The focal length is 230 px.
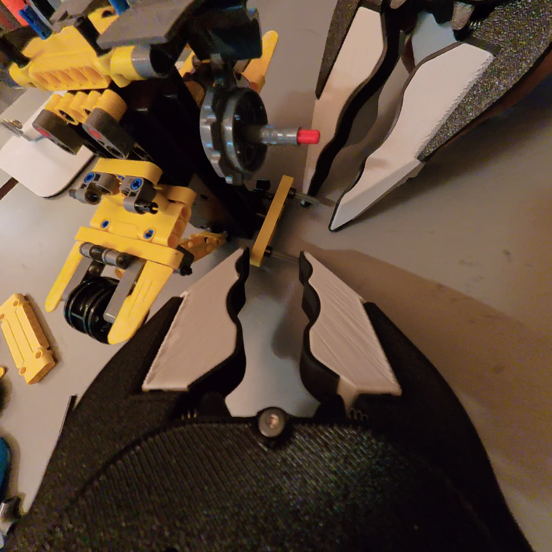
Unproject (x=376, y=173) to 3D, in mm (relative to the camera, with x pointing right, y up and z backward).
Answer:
(56, 57, -130)

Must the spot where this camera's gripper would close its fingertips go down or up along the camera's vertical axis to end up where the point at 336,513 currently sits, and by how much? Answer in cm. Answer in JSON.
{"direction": "down", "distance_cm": 5.5}

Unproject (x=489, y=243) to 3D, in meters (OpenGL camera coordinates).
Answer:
(0.132, 0.020, -0.143)

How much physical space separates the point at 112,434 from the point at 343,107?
0.17 m

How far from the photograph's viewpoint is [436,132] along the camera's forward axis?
0.11m

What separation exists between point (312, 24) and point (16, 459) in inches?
18.64

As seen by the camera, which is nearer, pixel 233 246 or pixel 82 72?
pixel 82 72

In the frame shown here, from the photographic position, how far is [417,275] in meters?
0.15

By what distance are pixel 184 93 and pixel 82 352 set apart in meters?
0.20

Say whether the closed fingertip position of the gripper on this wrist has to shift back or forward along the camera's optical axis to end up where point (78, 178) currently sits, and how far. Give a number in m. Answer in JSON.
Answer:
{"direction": "forward", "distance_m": 0.109}

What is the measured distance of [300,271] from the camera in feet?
0.42

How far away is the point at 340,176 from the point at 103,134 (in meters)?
0.15

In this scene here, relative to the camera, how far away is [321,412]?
0.06 meters

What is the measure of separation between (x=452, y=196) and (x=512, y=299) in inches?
2.89

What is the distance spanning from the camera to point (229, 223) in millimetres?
160

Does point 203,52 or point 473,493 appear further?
point 203,52

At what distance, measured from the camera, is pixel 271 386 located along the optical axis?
0.480ft

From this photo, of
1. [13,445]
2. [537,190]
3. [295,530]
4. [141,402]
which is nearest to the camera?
[295,530]

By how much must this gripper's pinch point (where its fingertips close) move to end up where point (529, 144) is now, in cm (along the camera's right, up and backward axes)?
(17.1, 7.4, -0.3)

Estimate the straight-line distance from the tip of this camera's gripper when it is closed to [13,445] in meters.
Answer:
0.24

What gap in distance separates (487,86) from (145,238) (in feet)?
0.52

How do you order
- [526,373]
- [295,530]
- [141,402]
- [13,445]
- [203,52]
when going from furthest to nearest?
1. [13,445]
2. [526,373]
3. [203,52]
4. [141,402]
5. [295,530]

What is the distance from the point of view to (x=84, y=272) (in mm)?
114

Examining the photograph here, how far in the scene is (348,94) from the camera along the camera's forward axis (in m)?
0.13

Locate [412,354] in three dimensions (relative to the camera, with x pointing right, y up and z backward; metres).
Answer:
(0.043, -0.024, -0.072)

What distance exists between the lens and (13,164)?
294mm

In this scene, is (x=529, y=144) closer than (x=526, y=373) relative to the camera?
No
